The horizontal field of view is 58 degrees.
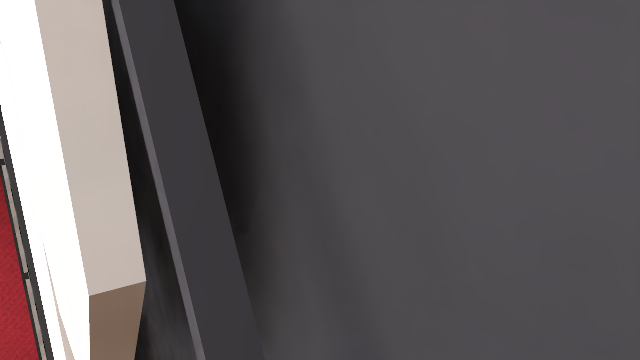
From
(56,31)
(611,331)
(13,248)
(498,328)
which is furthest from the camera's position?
(13,248)

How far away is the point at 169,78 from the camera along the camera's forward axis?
1.035 feet

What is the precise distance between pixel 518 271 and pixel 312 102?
0.607ft

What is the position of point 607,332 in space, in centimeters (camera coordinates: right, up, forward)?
(10.8, -5.8, 21.8)

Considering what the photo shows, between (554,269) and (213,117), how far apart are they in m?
0.394

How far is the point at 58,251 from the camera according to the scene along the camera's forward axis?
615mm

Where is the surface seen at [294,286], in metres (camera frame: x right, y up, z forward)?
(-0.021, -0.086, 0.465)

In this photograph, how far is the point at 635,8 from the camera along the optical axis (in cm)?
18.7

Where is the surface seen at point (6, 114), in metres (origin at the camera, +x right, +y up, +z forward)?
(-0.823, 0.172, 1.517)

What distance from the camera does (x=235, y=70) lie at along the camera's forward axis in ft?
1.608

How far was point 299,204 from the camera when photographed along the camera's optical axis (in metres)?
0.429

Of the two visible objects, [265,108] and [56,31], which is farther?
[265,108]

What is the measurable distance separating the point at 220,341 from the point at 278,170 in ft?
0.592

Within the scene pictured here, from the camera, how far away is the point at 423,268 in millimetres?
311

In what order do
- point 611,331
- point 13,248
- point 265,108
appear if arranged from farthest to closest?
point 13,248, point 265,108, point 611,331

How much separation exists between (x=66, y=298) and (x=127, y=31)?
435 mm

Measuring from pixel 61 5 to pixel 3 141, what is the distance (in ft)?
6.266

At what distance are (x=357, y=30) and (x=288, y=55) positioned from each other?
8.9 centimetres

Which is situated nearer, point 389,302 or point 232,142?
point 389,302

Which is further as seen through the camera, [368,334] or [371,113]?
[368,334]

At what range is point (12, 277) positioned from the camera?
14.195 ft

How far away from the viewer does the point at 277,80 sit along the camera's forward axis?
16.68 inches

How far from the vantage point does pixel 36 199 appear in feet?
2.817
